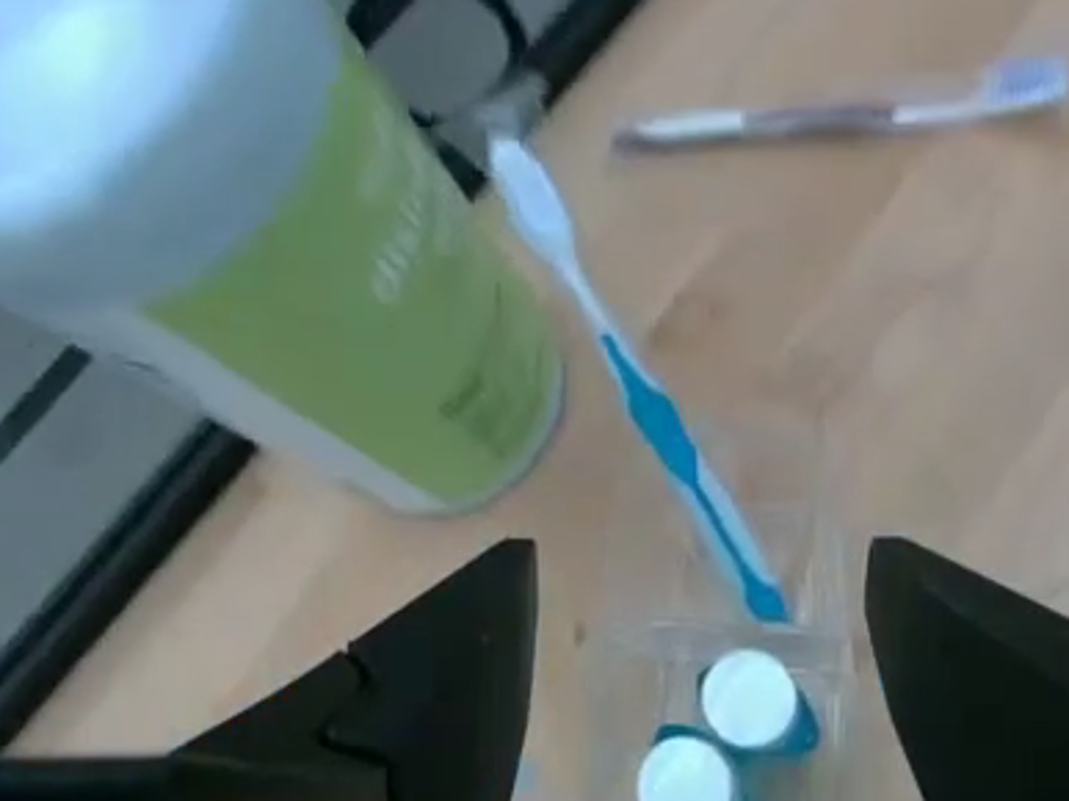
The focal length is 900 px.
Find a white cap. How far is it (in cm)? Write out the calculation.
Pixel: (683, 774)
Edge pixels: (639, 787), (733, 787)
Size in pixels = 733 - 639 = 94 px
True size ≈ 2.2 cm
Depth = focal length * true size / size in pixels = 900 * 2.2 / 94 = 21.1 cm
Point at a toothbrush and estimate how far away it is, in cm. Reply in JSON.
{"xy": [531, 194], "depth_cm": 21.6}
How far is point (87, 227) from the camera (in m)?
0.17
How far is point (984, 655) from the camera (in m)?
0.08
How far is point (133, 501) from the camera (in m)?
0.38
